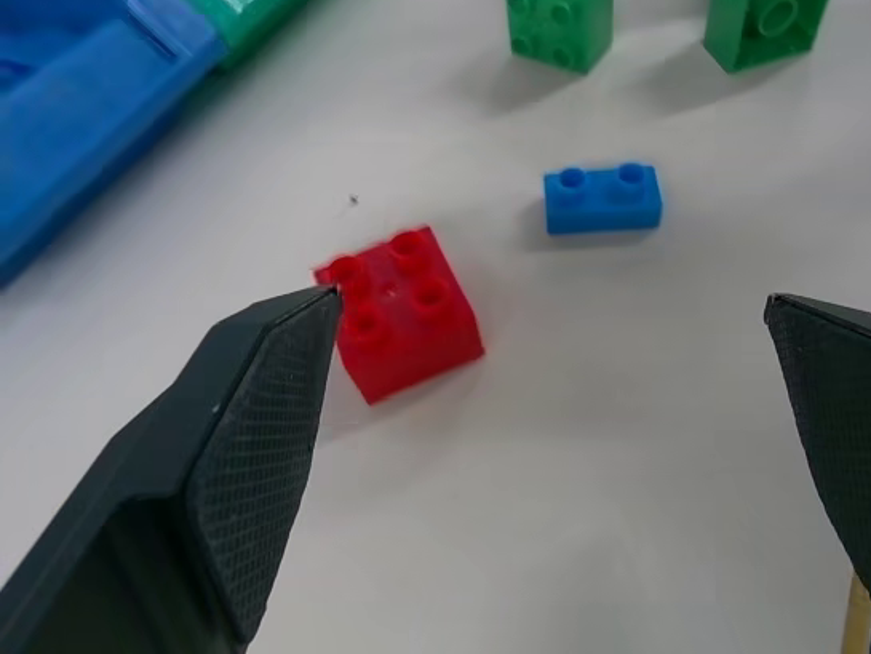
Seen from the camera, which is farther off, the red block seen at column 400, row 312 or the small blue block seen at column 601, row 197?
The small blue block, by depth.

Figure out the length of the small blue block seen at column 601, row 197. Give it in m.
around 0.031 metres

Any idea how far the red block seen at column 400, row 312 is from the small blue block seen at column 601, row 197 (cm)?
roughly 6.3 centimetres

